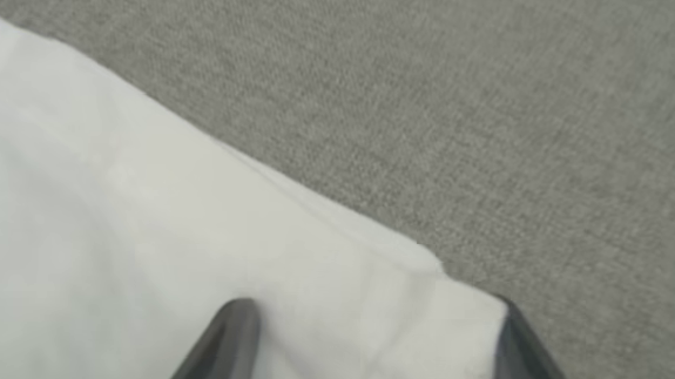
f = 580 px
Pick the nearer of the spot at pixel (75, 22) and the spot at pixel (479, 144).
spot at pixel (479, 144)
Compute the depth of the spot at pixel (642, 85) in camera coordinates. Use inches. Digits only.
4.8
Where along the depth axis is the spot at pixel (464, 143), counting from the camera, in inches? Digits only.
4.8
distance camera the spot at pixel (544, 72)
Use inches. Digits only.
5.0
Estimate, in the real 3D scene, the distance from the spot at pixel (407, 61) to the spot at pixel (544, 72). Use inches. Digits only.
1.2
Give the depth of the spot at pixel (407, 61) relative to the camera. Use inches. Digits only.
5.1
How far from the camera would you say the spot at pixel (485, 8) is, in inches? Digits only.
5.3
